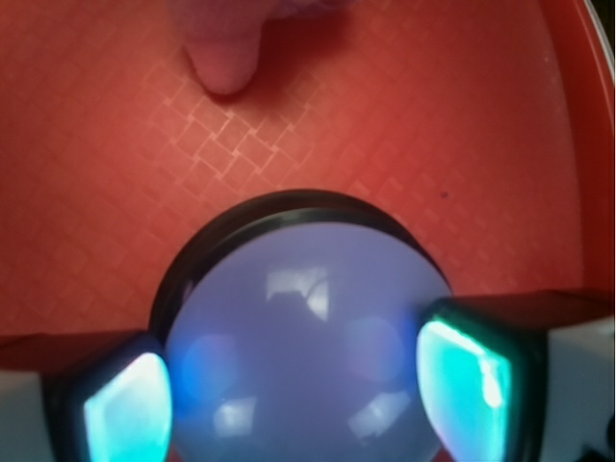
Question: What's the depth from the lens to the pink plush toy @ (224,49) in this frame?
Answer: 76 mm

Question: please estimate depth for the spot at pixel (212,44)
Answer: 75 mm

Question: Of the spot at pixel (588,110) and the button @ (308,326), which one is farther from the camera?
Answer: The spot at pixel (588,110)

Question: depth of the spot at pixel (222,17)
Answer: 67 mm

